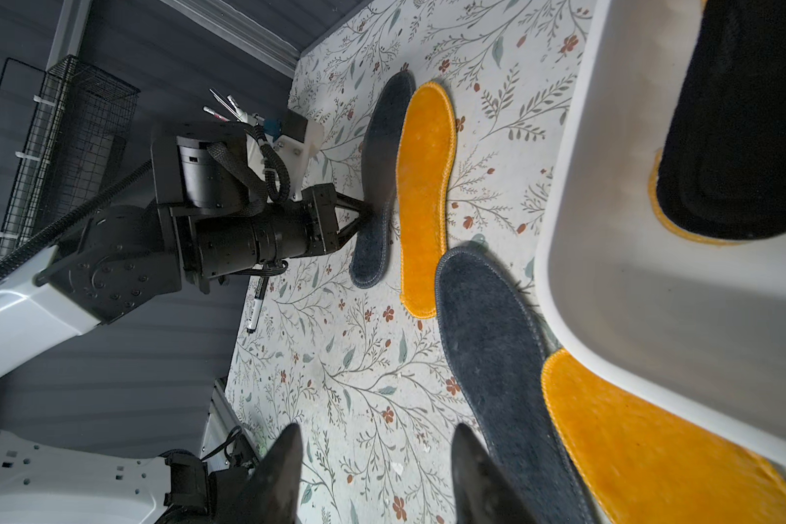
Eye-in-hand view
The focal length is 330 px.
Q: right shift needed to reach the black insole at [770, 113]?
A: Yes
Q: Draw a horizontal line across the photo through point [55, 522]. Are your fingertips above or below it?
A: Above
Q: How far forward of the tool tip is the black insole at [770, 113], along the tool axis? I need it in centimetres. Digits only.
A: 11
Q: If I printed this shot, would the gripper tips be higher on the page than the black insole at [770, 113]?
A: No
